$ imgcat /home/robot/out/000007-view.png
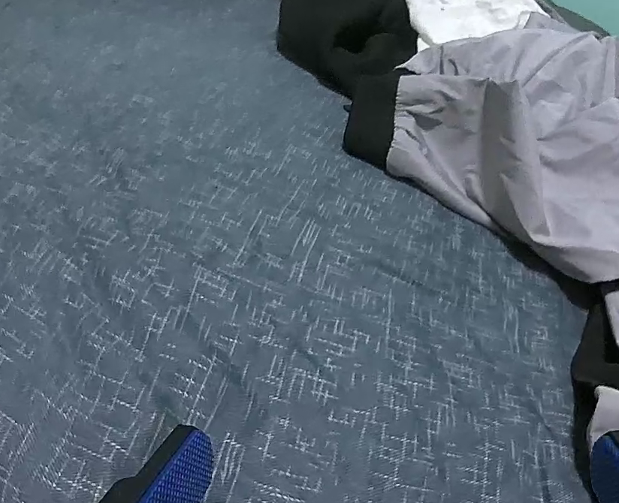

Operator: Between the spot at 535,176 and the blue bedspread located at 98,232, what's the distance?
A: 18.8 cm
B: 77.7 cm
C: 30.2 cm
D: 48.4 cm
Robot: C
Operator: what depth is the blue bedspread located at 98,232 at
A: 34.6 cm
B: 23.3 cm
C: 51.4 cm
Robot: B
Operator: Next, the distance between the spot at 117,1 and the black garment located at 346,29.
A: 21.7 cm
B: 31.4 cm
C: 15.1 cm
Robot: B
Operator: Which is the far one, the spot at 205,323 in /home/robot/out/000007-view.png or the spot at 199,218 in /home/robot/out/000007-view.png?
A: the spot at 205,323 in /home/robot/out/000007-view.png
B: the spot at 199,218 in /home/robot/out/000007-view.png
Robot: B
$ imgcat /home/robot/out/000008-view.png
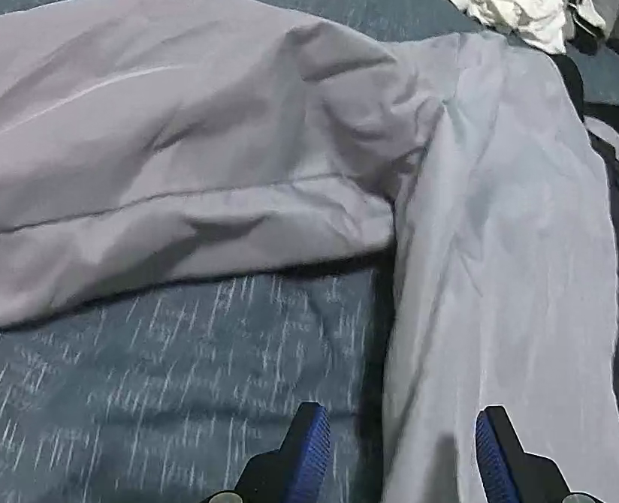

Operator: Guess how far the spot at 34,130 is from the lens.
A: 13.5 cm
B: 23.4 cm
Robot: A
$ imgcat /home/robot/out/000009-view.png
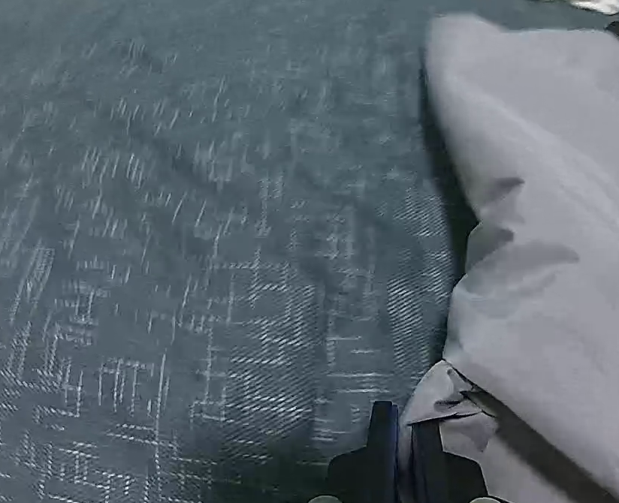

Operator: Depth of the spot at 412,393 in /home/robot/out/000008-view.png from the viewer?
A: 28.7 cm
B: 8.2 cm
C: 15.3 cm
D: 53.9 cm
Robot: C
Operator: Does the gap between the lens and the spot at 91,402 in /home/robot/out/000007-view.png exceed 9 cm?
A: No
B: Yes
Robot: B
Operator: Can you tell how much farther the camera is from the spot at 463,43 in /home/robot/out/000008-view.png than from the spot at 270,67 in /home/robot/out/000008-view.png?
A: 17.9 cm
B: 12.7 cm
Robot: B
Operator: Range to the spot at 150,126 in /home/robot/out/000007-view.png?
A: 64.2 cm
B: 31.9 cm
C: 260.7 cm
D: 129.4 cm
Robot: B
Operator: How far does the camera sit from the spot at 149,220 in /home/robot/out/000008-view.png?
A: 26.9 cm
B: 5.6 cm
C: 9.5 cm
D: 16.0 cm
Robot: D
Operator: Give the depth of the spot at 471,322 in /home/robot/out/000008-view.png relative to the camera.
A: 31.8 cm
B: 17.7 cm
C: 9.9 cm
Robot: B
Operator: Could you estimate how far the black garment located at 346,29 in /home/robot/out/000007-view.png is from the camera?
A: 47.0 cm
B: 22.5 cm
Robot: A
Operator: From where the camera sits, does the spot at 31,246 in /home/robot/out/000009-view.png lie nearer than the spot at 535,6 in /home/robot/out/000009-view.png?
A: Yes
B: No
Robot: A
